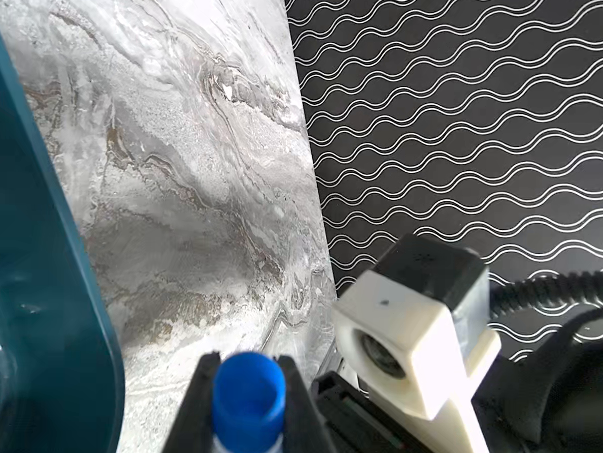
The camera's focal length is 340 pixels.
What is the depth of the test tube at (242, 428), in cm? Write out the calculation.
Physical span ≈ 1.4 cm
Endpoints: (213, 428), (282, 428)
Span in the image = 282 − 213 = 69 px
Depth = focal length × physical span ÷ span in the image = 340 × 1.4 ÷ 69 = 6.9 cm
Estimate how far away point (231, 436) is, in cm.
6.9
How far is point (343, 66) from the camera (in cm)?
69.1
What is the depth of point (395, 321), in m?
0.111
